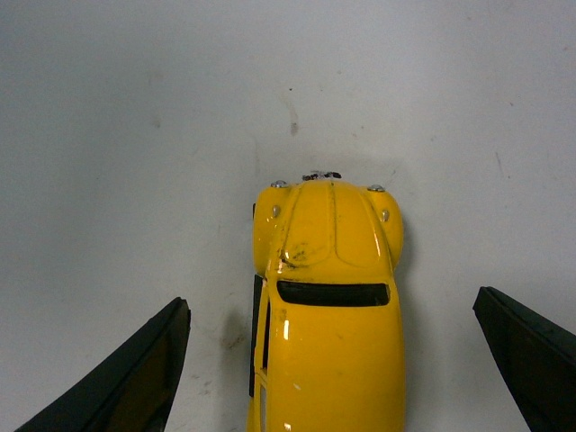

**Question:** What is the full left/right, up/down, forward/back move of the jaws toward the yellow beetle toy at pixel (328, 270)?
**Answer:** 0.3 cm to the right, then 0.9 cm up, then 0.2 cm forward

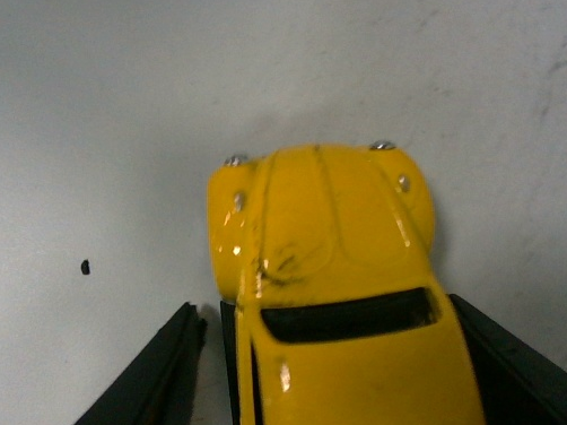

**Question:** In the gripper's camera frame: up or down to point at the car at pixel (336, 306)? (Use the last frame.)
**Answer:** up

